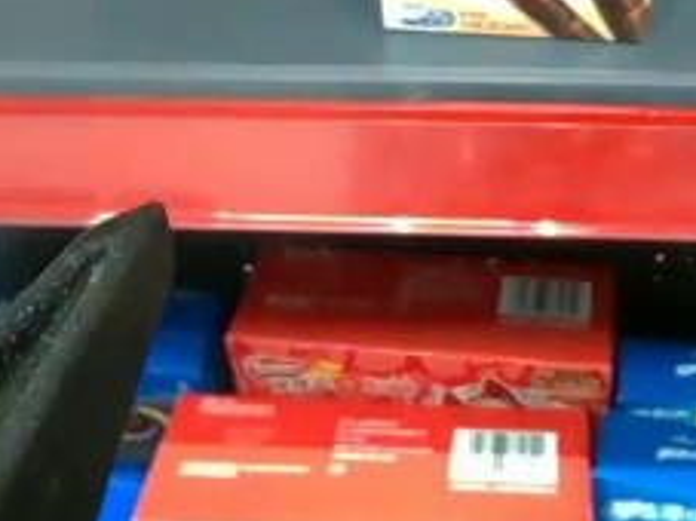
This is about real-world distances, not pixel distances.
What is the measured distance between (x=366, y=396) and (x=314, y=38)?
0.946 feet

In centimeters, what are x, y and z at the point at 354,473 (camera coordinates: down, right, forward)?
(10.9, 0.5, 50.9)

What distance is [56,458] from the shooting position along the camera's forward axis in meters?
0.095

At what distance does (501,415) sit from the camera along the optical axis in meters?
0.524

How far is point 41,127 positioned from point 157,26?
0.050 metres

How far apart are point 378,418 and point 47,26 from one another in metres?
0.272

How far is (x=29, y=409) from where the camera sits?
0.301 feet

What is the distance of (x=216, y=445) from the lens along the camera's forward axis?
0.529 meters

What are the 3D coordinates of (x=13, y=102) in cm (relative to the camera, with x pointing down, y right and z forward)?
(-4.7, -10.0, 32.2)

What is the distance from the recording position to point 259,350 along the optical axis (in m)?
0.567

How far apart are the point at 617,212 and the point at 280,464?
0.915 feet

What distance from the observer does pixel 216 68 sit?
0.314m

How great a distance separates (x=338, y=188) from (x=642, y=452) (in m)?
0.294

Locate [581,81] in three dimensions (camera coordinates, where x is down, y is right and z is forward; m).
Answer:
(-0.053, 0.070, 0.294)

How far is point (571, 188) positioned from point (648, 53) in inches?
2.01

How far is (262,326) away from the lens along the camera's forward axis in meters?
0.572

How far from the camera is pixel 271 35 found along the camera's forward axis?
0.326 meters

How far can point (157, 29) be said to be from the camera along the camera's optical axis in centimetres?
33.4
